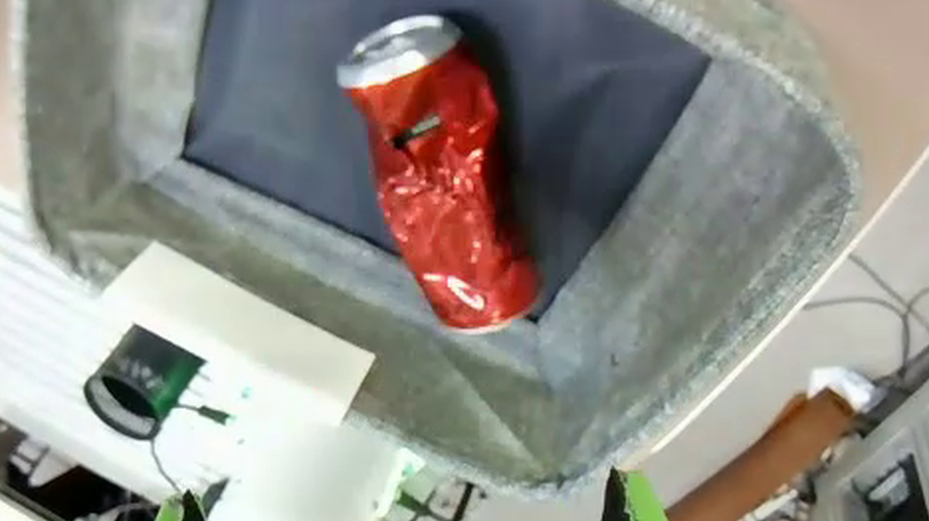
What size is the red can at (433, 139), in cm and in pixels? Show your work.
Real size ≈ 13.6 cm
Edges: (394, 22), (496, 329)
Size in pixels = sqrt((496 - 394)^2 + (329 - 22)^2) = 324 px
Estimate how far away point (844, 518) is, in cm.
122.5
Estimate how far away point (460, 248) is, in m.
0.293
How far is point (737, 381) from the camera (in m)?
1.353
